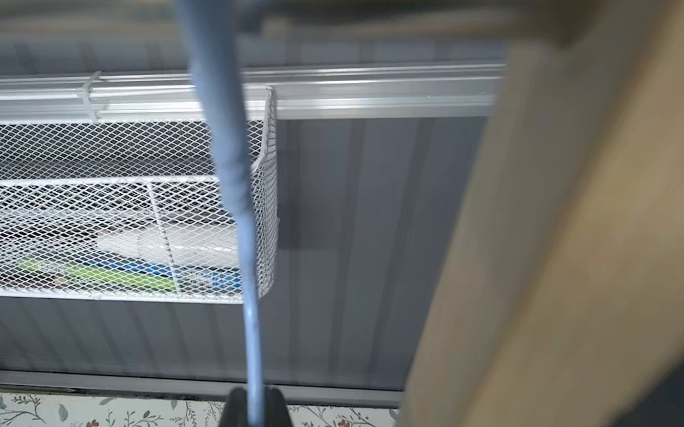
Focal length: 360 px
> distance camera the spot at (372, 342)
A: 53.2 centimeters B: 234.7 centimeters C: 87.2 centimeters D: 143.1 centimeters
A
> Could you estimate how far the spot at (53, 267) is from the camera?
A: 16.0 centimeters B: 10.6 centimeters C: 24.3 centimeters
C
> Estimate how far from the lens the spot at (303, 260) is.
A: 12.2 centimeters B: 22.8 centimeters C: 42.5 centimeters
C
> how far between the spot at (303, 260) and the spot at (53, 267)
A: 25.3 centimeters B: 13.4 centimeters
A
